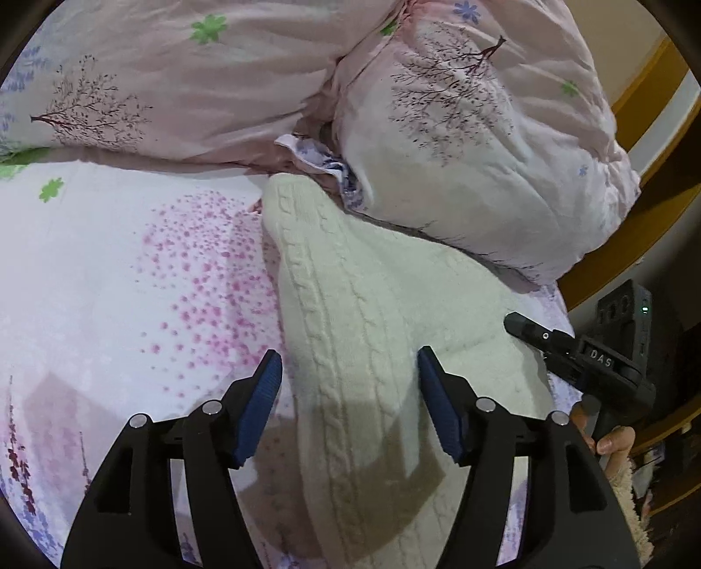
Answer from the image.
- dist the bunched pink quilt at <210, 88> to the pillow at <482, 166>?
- 231 millimetres
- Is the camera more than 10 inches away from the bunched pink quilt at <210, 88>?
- no
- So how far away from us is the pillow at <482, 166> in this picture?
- 209 millimetres
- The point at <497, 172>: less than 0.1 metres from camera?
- no
